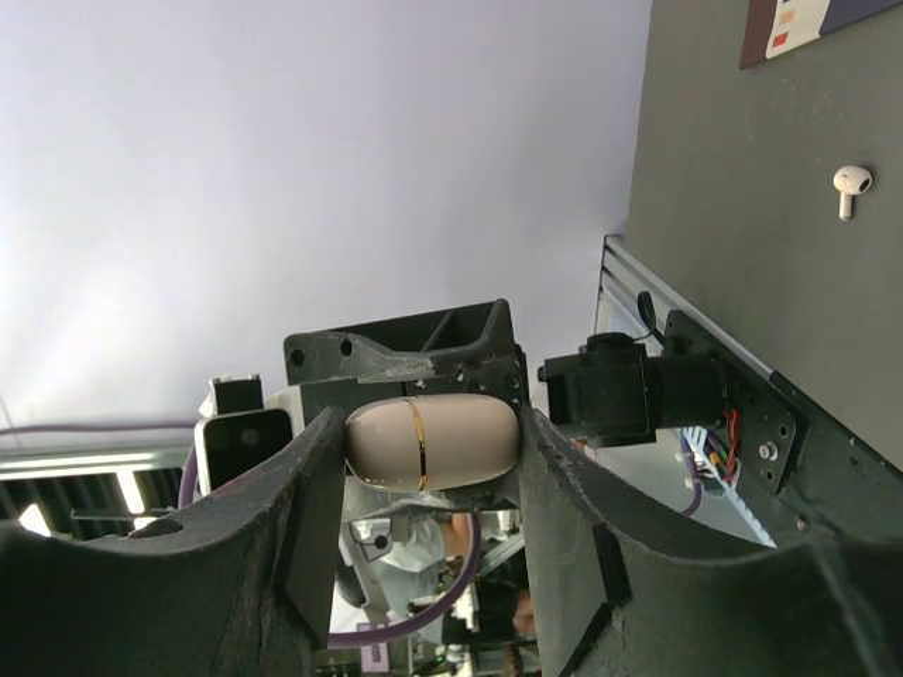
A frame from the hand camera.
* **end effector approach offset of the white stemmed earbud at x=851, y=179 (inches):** 7.6
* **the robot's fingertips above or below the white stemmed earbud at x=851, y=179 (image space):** below
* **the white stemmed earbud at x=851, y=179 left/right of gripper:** right
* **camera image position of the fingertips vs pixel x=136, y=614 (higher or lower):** higher
